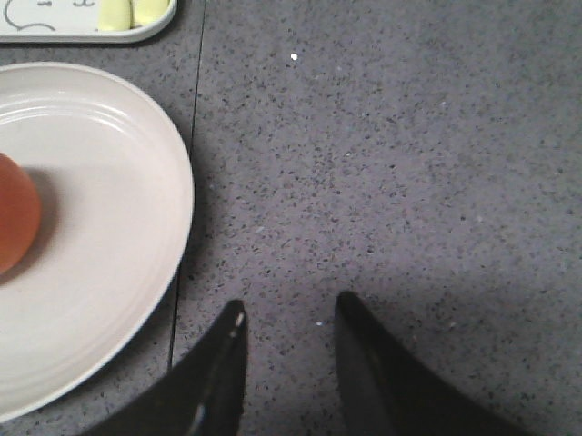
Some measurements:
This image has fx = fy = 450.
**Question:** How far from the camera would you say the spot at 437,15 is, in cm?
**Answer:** about 32.4 centimetres

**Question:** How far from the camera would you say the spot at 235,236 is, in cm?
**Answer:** about 24.9 centimetres

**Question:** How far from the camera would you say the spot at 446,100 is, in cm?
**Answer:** about 28.9 centimetres

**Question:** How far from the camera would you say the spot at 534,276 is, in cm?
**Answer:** about 23.6 centimetres

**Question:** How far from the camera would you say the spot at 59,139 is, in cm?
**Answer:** about 27.9 centimetres

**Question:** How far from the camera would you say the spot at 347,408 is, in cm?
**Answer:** about 10.1 centimetres

